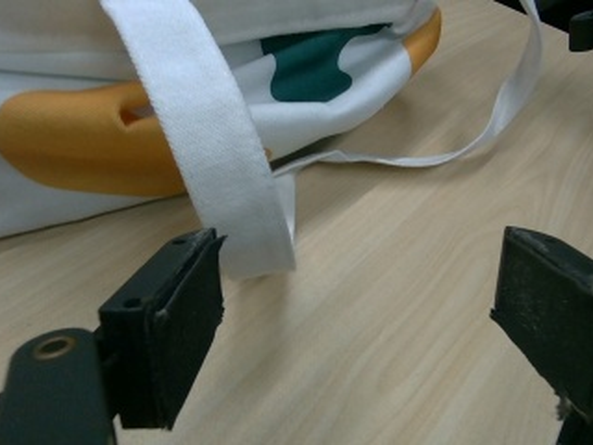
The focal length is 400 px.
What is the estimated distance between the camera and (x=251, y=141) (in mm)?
113

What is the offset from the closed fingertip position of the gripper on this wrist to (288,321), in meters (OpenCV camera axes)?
(-0.022, 0.036, 0.064)

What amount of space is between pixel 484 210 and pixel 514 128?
111mm

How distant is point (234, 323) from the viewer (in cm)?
17.3

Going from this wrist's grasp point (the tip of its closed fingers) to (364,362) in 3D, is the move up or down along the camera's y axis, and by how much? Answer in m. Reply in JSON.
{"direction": "down", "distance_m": 0.051}

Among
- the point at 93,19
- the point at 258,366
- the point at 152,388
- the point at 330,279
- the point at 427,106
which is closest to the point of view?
the point at 152,388

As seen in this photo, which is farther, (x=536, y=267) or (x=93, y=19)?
(x=93, y=19)

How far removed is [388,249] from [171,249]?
142 millimetres

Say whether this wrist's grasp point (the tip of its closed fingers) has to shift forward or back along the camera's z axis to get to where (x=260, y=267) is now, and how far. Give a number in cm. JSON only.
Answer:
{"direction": "forward", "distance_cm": 2.6}

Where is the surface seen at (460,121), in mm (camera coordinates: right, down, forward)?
(127, -79, 303)

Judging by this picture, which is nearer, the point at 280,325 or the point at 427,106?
the point at 280,325

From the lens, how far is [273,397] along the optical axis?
0.507 feet

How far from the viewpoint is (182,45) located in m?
0.114

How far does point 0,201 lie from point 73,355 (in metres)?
0.140

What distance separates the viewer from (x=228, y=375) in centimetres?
15.8

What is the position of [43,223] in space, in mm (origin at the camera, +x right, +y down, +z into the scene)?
(-112, 0, 188)

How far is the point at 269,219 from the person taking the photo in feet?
0.403

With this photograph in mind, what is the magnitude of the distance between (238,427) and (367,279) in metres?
0.088

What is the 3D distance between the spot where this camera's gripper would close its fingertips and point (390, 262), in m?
0.097

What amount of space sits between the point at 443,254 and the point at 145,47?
16.9 cm

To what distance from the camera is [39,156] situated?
156 mm

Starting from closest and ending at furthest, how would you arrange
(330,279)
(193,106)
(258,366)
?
1. (193,106)
2. (258,366)
3. (330,279)

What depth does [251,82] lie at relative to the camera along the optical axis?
19.3 cm

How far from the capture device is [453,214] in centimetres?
23.4

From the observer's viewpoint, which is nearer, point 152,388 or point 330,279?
point 152,388

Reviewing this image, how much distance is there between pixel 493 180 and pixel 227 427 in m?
0.218

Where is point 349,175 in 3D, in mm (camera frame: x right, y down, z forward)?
(33, -29, 244)
